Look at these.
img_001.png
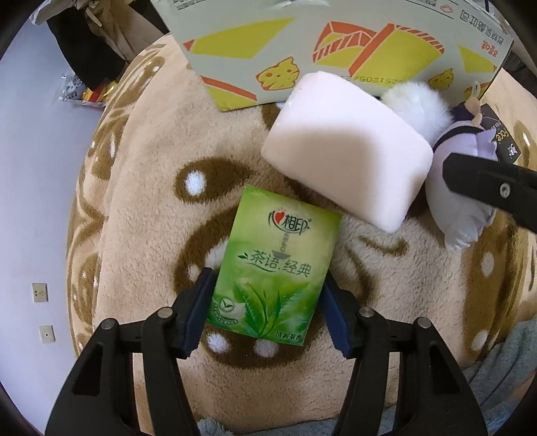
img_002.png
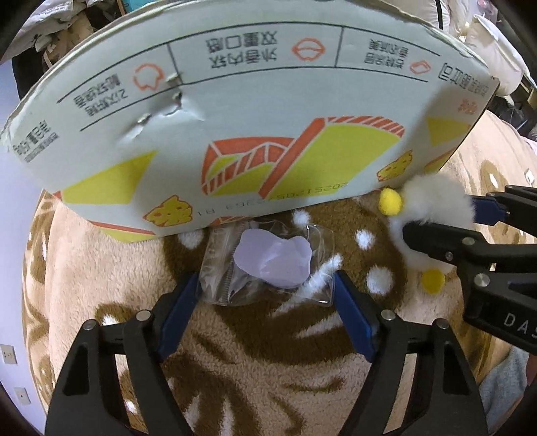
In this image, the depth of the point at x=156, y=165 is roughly 6.3 centimetres.
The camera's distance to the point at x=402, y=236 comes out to 10.3 centimetres.
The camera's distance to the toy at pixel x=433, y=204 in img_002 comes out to 8.1 centimetres.
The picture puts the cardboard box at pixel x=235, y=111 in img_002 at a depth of 5.2 centimetres.
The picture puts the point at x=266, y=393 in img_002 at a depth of 8.9 centimetres.
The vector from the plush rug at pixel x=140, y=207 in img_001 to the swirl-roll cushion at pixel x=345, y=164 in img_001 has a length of 15.3 centimetres.
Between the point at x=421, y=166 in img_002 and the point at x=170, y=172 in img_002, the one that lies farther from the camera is the point at x=421, y=166 in img_002.
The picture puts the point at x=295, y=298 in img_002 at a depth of 11.1 centimetres.
